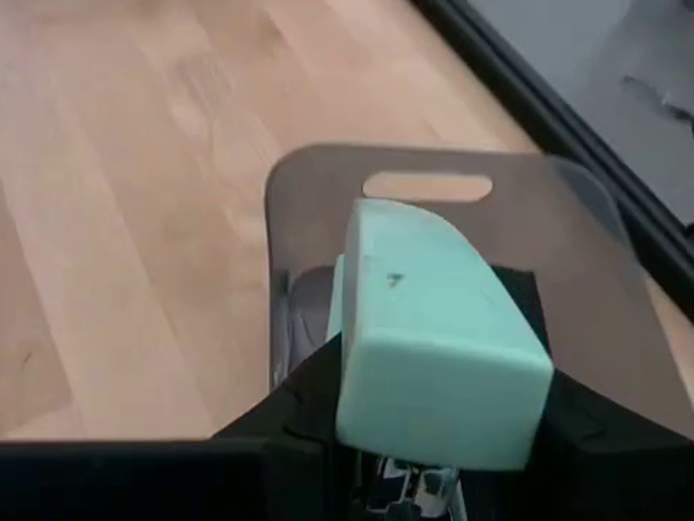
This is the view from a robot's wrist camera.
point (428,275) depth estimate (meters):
0.090
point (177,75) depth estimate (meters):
0.299
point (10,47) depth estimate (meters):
0.292
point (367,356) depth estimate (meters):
0.066
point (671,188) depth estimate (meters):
1.471
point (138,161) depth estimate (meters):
0.264
